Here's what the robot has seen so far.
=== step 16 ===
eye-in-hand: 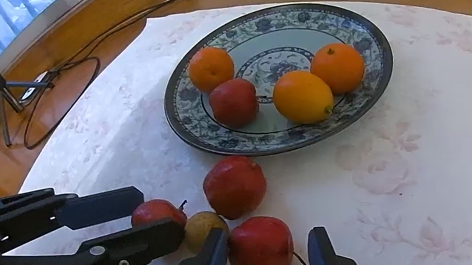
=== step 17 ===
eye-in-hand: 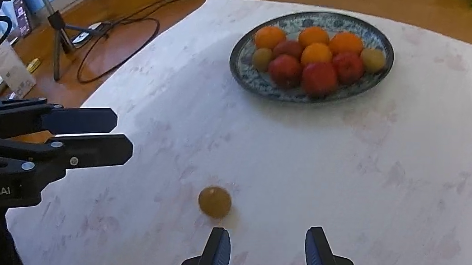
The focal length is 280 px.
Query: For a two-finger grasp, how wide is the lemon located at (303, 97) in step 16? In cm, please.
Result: 3.6 cm.
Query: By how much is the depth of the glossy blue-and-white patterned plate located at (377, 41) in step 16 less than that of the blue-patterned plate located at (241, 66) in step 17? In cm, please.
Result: 10.5 cm.
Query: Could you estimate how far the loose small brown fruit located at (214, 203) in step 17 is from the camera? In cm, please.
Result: 19.4 cm.
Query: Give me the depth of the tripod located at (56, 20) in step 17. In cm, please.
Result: 41.6 cm.
